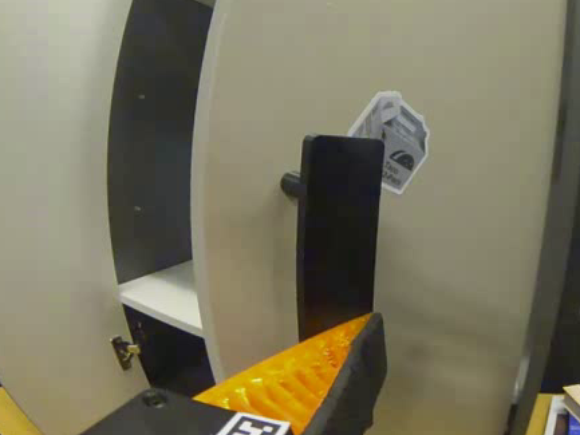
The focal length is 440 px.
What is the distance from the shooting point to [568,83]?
224 millimetres

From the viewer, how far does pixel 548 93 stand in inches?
9.22

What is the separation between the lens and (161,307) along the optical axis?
506 millimetres

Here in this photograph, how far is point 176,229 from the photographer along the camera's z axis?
0.654m

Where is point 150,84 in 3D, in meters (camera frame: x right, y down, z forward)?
(-0.197, -0.176, 0.526)

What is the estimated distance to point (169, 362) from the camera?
642 mm

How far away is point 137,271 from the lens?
57.9cm

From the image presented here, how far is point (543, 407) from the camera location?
0.641 meters

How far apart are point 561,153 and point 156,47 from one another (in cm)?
49.6

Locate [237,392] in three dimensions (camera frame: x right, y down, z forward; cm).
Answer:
(-1.9, 5.3, 10.9)

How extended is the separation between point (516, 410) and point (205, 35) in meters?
0.645

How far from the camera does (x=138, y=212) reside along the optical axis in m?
0.570

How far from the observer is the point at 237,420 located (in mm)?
88

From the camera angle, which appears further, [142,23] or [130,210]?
[130,210]

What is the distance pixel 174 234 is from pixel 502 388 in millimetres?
508

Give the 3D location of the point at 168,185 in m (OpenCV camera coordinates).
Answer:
(-0.183, -0.044, 0.619)

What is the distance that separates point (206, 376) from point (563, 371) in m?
0.677

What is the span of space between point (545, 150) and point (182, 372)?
2.037ft

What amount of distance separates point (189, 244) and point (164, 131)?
20.6 centimetres
